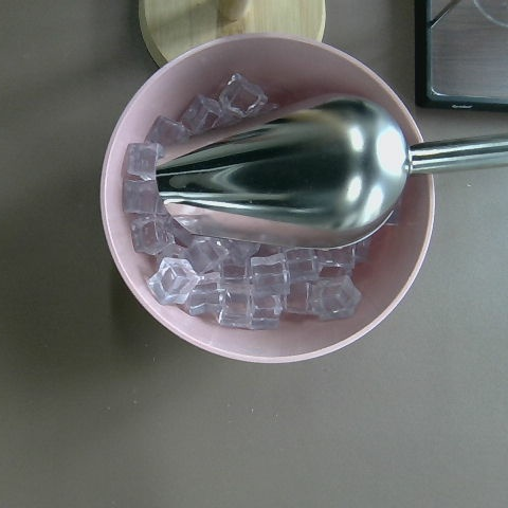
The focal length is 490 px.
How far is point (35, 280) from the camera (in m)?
0.37
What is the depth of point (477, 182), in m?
0.39
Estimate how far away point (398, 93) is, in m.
0.40
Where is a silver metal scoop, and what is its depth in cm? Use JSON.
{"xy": [315, 177], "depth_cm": 27.3}
